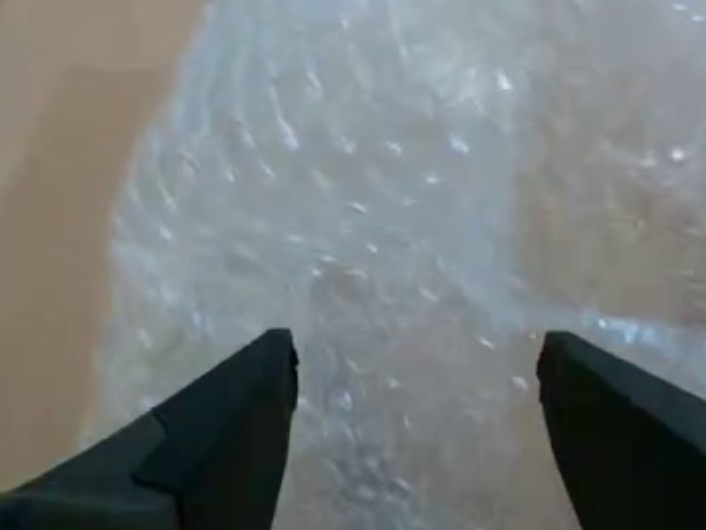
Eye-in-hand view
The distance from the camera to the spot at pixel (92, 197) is one hundred seventy-four millimetres.
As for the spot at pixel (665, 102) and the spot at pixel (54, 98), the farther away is the spot at pixel (54, 98).
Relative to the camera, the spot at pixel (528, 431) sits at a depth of one hundred thirty-five millimetres.
